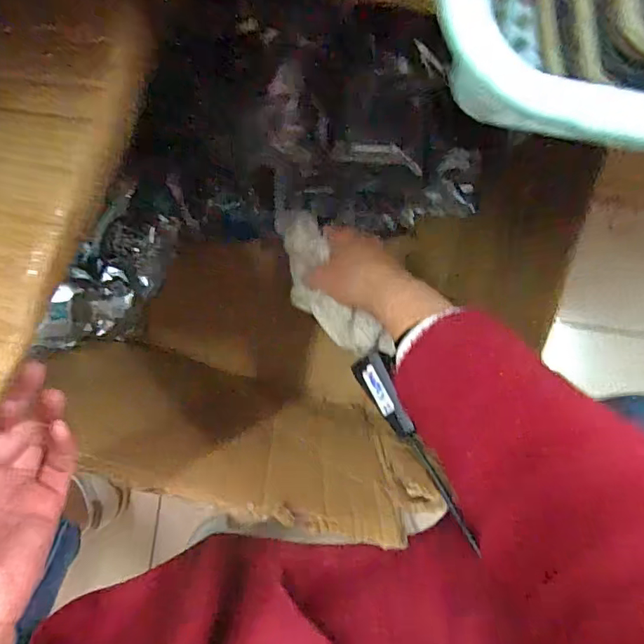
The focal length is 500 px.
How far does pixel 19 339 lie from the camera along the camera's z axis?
10.24 inches

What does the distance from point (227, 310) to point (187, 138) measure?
0.23 metres

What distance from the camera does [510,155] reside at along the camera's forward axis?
0.63 m

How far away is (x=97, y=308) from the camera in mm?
592

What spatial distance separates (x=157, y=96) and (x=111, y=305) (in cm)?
26.2

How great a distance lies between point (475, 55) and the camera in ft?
0.53

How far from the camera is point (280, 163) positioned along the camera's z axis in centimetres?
65.6

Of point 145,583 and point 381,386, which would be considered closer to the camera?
point 381,386

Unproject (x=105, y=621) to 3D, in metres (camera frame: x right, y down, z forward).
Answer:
(-0.172, 0.238, 0.396)

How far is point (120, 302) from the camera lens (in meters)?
0.61

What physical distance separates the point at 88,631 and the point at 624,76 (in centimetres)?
48.6

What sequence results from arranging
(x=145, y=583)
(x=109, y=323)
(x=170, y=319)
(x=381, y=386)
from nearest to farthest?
(x=381, y=386) < (x=145, y=583) < (x=109, y=323) < (x=170, y=319)

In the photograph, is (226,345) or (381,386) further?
(226,345)

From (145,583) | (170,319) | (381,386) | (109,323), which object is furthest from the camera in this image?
(170,319)

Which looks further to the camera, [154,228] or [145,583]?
[154,228]

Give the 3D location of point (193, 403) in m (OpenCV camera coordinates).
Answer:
(-0.182, 0.115, 0.704)

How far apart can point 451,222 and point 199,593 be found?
53.7 centimetres

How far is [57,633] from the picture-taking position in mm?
374

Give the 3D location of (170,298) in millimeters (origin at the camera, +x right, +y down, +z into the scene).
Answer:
(-206, -32, 676)

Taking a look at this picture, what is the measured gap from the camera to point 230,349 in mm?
697

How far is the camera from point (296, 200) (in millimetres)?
662

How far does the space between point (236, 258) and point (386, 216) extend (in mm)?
218

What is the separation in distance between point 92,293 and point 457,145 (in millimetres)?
496
